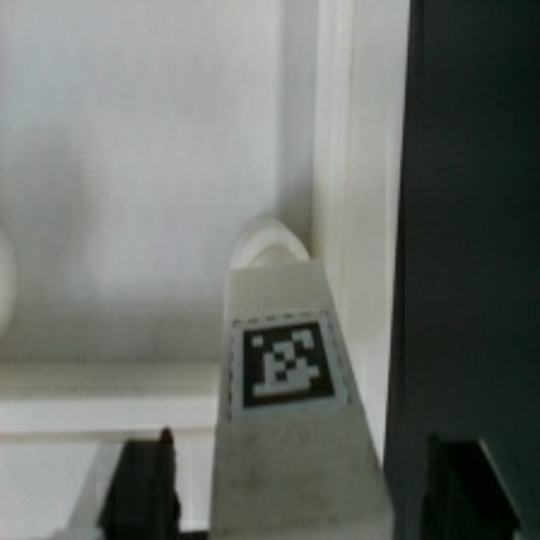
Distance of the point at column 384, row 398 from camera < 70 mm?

No.

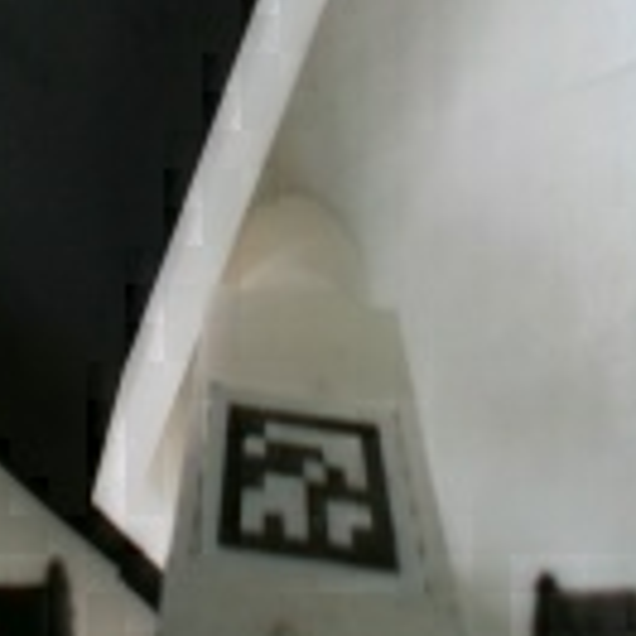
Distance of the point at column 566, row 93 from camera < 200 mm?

Yes.

